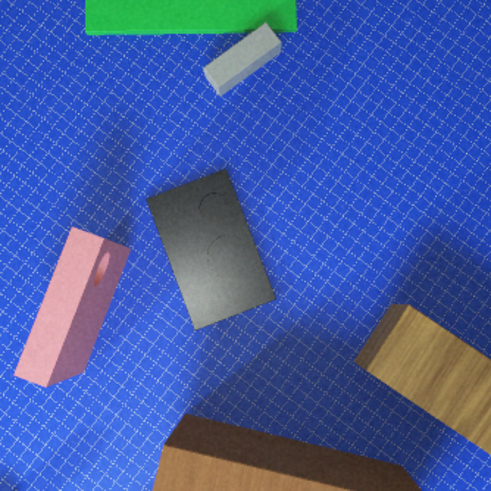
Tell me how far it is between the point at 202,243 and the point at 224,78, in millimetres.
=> 147
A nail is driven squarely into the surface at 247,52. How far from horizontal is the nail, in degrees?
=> 89
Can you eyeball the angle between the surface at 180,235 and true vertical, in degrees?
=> 90
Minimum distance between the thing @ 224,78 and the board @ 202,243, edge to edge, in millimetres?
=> 69
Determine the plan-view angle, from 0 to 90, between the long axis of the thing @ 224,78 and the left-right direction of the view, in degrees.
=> 37
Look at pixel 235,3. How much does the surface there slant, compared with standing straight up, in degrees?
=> 90
